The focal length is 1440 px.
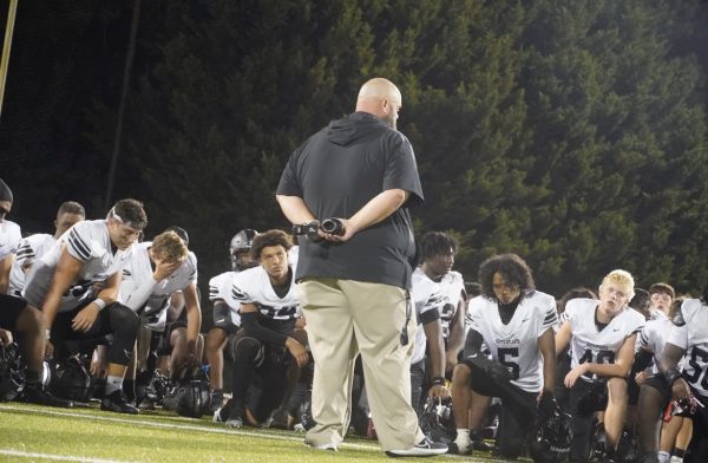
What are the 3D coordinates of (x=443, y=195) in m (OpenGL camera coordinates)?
(1.91, 0.77, -30.83)

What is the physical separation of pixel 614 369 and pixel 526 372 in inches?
25.6

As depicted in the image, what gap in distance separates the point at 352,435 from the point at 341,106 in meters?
18.9

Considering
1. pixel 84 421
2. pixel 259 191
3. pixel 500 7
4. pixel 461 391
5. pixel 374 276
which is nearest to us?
pixel 374 276

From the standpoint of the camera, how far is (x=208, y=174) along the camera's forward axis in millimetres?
28516

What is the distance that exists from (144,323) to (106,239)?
1967mm

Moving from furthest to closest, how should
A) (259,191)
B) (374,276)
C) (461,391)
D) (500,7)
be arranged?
(500,7), (259,191), (461,391), (374,276)

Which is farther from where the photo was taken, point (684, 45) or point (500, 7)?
point (684, 45)

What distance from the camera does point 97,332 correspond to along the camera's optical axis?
1044cm

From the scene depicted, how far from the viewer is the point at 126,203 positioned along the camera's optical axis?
33.3ft

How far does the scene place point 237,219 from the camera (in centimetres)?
2845

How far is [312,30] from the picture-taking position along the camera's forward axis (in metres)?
29.4

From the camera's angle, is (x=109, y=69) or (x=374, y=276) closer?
(x=374, y=276)

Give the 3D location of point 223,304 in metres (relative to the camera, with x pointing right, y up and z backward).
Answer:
(-1.10, -0.61, -12.13)

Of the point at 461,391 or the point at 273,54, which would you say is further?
the point at 273,54

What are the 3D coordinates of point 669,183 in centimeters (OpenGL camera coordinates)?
(811, 123, -3703)

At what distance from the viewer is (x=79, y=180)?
99.6 ft

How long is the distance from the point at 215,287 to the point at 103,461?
6592mm

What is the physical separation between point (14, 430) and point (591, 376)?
515cm

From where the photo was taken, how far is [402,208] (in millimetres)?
7398

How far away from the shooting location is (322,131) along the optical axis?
24.9 feet

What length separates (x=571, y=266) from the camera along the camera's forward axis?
1336 inches

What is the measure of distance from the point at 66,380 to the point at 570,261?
80.0 ft
